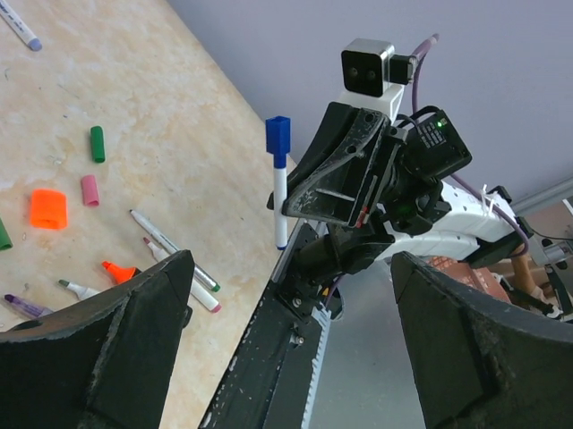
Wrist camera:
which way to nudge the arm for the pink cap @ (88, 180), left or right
Left

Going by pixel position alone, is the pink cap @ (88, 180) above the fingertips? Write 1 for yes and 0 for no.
1

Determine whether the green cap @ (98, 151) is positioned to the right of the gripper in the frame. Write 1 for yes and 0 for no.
0

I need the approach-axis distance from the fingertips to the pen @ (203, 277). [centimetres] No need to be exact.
About 12 centimetres

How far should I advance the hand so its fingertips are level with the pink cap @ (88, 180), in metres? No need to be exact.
About 0.16 metres

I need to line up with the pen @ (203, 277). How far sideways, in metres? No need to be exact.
0.10 metres to the left

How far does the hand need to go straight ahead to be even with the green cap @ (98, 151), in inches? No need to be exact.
About 8 inches

